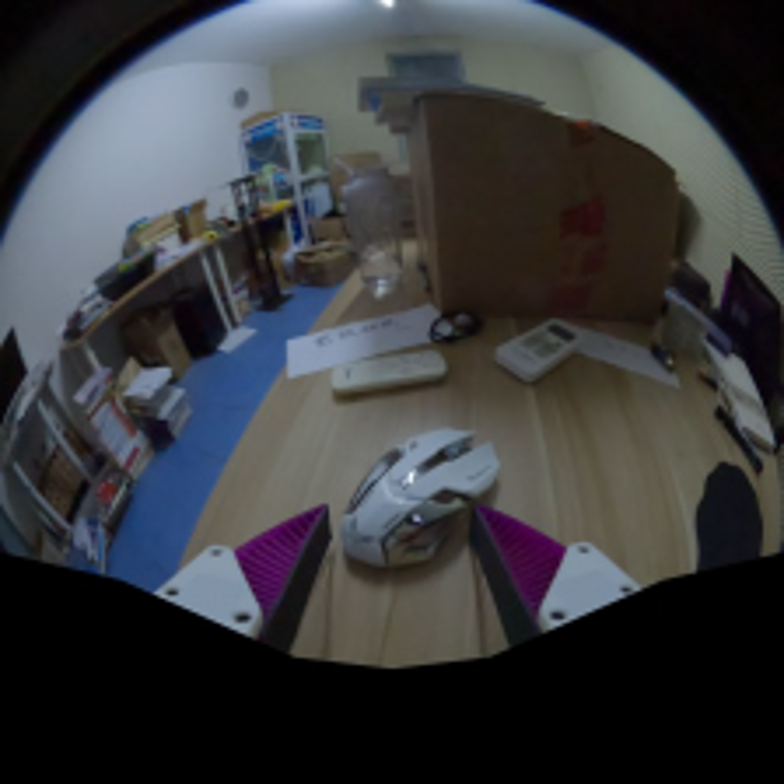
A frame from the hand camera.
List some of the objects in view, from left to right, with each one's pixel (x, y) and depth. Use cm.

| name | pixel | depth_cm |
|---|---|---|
| white paper sheet | [148, 383] | 116.6 |
| cardboard box | [152, 337] | 146.7 |
| cardboard box | [190, 218] | 162.0 |
| cardboard box | [323, 264] | 241.3 |
| cardboard box | [327, 229] | 281.4 |
| white paper sheet | [369, 337] | 39.8 |
| clear glass jar | [369, 197] | 38.5 |
| white remote control | [397, 369] | 32.1 |
| cardboard box | [523, 208] | 29.7 |
| white calculator | [544, 348] | 31.5 |
| white paper sheet | [624, 355] | 32.0 |

